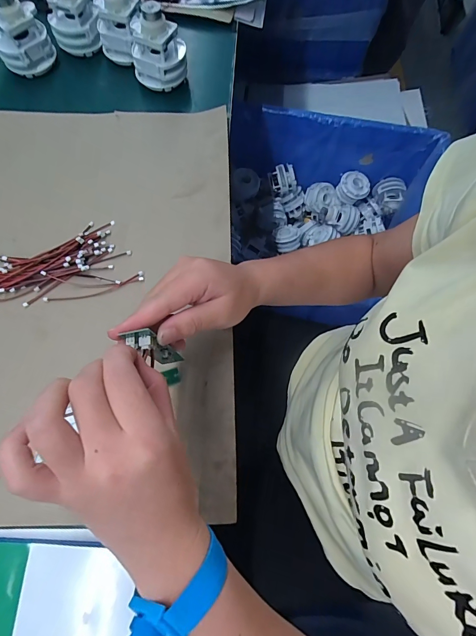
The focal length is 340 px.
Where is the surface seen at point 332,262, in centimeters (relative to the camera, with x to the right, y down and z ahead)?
(10.1, -6.0, 36.2)

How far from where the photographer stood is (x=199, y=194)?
0.399m

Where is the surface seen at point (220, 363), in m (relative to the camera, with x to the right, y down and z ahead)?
(-0.018, 0.044, 0.332)

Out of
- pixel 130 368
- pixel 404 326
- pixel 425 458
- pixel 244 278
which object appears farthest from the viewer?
pixel 244 278

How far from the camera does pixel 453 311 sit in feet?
0.725

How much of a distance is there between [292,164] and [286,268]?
54.8cm

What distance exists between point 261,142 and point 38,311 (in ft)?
1.977

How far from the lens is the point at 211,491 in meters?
0.295

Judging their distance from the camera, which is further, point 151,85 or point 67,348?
point 151,85

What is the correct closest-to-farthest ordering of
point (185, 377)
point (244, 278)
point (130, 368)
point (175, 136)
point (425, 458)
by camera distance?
point (130, 368) → point (425, 458) → point (244, 278) → point (185, 377) → point (175, 136)

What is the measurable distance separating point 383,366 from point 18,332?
34.4 cm

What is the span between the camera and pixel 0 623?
0.829 ft

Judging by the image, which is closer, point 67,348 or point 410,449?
point 410,449

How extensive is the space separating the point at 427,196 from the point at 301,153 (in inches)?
20.15

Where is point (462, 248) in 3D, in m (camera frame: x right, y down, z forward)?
(0.144, -0.045, 0.222)

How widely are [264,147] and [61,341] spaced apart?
2.026ft

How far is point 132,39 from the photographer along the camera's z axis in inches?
16.10

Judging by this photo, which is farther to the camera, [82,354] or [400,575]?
[82,354]

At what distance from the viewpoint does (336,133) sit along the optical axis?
0.696 m

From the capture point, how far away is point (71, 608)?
256 millimetres

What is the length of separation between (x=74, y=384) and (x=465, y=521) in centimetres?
22.5

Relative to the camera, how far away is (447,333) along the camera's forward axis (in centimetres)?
22.2

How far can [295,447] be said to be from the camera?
1.453 feet
